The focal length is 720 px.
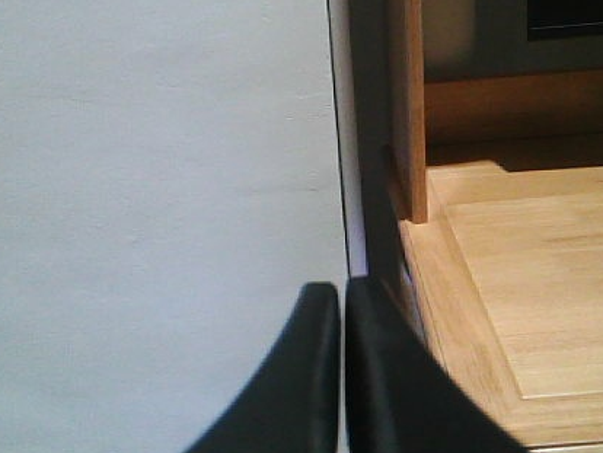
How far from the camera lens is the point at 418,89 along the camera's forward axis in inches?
25.07

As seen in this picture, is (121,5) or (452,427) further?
(121,5)

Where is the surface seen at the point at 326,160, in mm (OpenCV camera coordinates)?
(24, -62, 683)

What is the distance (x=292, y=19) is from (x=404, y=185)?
0.658ft

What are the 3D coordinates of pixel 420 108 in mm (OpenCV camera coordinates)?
(107, -106, 641)

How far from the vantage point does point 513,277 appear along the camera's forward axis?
57.5 cm

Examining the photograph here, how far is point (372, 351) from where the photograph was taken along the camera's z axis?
0.311ft

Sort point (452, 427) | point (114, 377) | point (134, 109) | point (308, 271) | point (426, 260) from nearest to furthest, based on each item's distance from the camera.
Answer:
1. point (452, 427)
2. point (426, 260)
3. point (134, 109)
4. point (308, 271)
5. point (114, 377)

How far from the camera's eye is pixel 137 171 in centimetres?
70.5

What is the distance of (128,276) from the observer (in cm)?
75.3

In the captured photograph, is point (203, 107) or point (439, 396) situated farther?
point (203, 107)

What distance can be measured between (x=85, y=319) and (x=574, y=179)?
0.53m

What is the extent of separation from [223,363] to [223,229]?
15.5cm

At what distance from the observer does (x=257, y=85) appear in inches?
26.06

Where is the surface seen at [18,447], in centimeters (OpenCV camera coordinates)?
(-30.7, 23.8, 84.3)

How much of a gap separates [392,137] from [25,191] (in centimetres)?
37.9

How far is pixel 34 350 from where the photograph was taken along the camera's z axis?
79.2cm

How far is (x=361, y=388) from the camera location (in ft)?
0.31

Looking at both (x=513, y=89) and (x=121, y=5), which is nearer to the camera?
(x=121, y=5)

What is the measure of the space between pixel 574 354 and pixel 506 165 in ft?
1.17

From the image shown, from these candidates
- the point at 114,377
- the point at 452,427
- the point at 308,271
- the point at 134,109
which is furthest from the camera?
the point at 114,377

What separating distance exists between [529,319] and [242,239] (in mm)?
309

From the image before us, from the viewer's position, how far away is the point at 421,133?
656 millimetres
